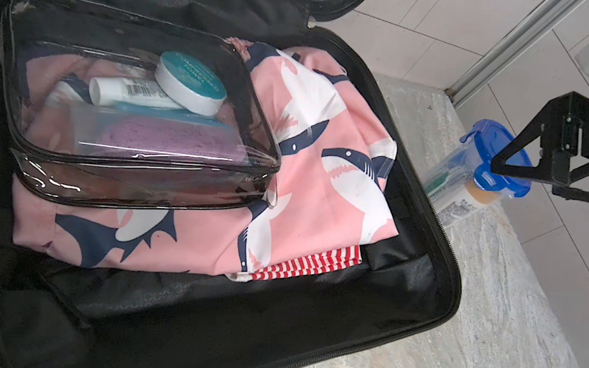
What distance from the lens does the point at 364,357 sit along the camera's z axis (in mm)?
375

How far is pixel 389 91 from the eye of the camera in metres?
0.67

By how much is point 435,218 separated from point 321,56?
0.19 metres

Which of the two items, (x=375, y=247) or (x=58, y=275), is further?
(x=375, y=247)

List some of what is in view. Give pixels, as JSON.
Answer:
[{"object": "blue-lidded clear container", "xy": [459, 185]}, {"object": "clear toiletry pouch", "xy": [136, 117]}]

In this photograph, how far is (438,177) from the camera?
0.46 metres

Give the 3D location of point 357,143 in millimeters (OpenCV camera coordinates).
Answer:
(55, -31, 343)

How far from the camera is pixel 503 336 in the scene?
504 mm

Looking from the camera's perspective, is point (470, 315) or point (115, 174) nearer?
point (115, 174)

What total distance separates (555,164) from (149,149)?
33.7cm

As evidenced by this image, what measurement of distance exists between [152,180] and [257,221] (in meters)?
0.09

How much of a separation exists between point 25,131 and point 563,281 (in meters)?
0.78

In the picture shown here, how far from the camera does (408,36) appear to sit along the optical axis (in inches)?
26.05

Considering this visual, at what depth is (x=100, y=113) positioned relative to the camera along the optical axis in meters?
0.25

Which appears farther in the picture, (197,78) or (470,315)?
(470,315)

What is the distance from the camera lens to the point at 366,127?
1.165 feet

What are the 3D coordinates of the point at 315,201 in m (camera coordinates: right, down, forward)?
(0.016, 0.017, 0.314)

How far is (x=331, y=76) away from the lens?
0.37 m
